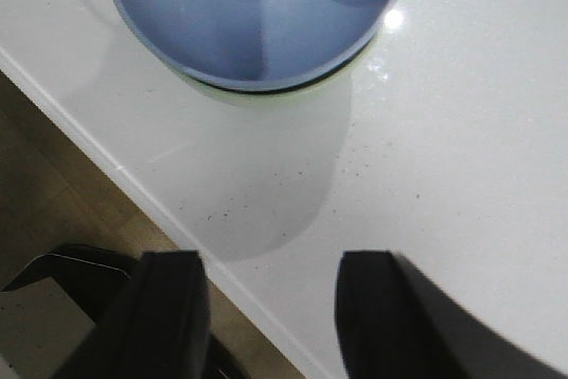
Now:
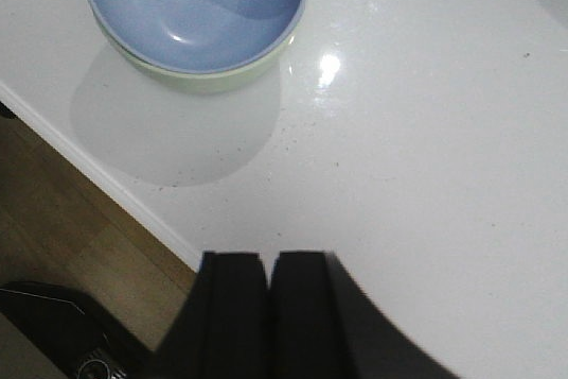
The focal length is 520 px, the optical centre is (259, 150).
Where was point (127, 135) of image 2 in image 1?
[173, 150]
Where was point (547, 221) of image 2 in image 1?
out of view
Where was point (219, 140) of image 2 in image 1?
[278, 160]
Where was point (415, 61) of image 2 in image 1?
[519, 65]
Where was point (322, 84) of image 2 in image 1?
[402, 93]
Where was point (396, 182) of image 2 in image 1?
[490, 218]
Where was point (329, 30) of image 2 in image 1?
[412, 25]
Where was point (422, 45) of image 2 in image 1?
[528, 44]
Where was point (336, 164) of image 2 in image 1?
[416, 193]
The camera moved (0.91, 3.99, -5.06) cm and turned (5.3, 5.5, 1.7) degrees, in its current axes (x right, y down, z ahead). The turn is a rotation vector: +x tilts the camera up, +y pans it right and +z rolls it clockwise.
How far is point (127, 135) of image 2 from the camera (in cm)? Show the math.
Same point in image 1: (173, 150)
Lens distortion: small
Corrected for the turn = (173, 150) rotated by (-5.3, -5.5, -1.7) degrees = (121, 202)
Disparity in y = 202 - 135 = 67 px
Pixels from centre = 202 - 150 = 52 px
Depth = (focal length * move down - pixels from centre * move ahead) / disparity = (520 * 3.99 - 52 * (-5.06)) / 67 = (2074.8 - (-263.12)) / 67 = 2337.92 / 67 = 34.9 cm
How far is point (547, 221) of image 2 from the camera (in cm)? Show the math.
Same point in image 1: out of view, so can't triangulate
Estimated depth: about 33.7 cm
